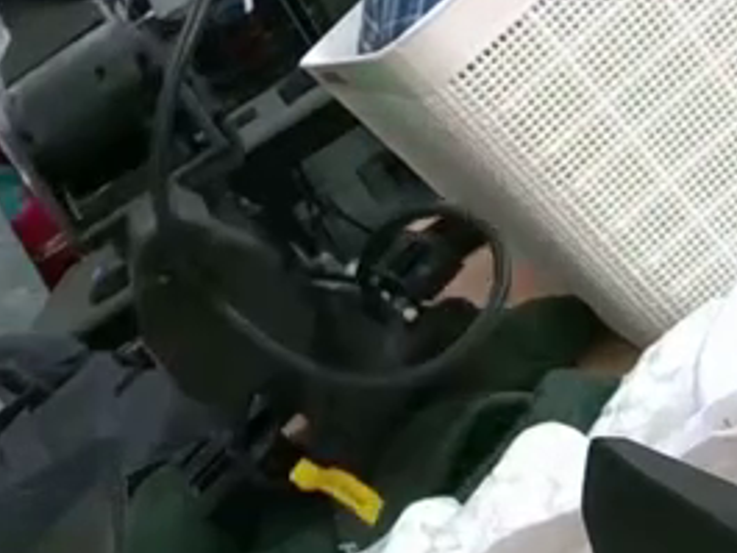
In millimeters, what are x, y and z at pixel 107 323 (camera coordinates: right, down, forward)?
(-363, 65, 1218)

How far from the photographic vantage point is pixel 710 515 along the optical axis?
0.084 meters

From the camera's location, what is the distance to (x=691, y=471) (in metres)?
0.098

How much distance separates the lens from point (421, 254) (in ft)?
1.367

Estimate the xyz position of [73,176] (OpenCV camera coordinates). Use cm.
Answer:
(-11.9, -4.0, 35.5)

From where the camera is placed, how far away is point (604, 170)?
386 mm

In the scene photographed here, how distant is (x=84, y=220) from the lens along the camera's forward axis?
0.360m

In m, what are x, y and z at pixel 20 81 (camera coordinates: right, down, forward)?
(-0.145, -0.081, 0.367)

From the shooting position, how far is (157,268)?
0.330 m

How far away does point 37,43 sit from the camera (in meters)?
0.384

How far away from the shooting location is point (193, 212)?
1.135 ft

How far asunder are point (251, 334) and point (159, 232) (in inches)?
2.02

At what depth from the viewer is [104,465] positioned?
9.4 centimetres
